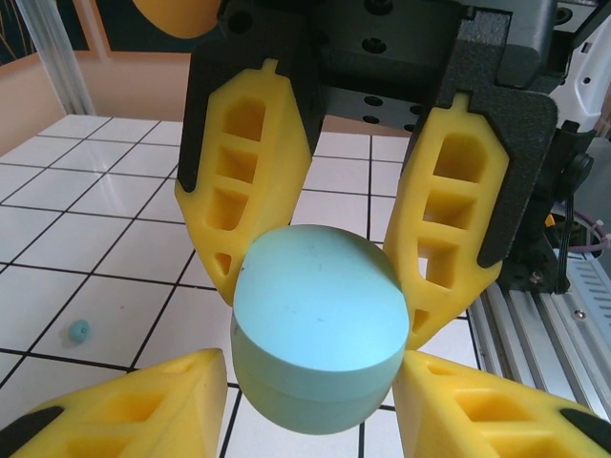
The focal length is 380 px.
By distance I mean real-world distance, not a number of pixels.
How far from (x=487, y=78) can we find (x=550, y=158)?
34.5 cm

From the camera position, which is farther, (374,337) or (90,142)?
(90,142)

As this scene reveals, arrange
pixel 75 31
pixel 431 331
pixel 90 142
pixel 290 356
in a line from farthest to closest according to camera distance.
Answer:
pixel 75 31
pixel 90 142
pixel 431 331
pixel 290 356

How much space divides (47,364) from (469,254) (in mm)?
374

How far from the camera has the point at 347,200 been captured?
519mm

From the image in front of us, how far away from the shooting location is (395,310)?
8.4 cm

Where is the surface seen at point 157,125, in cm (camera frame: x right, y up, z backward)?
(-27.4, 19.8, -70.4)

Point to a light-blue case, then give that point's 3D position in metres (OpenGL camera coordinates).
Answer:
[315,286], at (0.003, -0.013, -0.086)

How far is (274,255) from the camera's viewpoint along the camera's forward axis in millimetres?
96

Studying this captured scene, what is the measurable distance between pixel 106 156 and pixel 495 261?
0.65m

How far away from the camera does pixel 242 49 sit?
9.0 centimetres

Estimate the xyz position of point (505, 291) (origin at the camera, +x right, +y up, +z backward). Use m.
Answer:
(0.213, -0.064, -0.397)

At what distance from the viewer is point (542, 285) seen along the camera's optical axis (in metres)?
0.39

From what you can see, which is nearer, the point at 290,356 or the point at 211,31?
the point at 290,356

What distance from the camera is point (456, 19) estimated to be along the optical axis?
8.5cm

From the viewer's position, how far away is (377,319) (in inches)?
3.16

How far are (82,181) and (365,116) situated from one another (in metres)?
0.54

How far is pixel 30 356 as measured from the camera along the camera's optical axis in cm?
33.4
